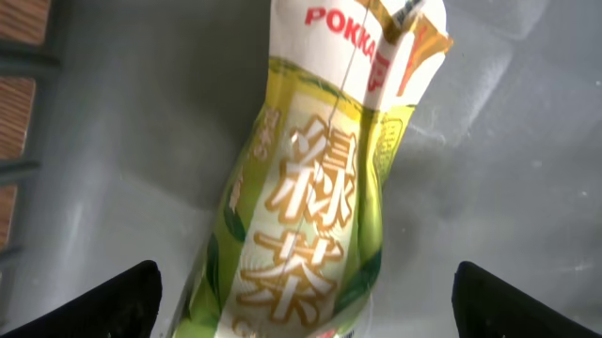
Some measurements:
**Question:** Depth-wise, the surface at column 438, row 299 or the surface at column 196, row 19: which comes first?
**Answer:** surface at column 196, row 19

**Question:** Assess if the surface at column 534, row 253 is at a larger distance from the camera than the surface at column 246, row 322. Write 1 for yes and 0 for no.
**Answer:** 1

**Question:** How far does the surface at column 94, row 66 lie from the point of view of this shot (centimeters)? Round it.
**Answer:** 10

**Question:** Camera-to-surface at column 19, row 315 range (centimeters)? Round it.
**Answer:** 13

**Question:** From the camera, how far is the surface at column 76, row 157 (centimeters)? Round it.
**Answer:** 11

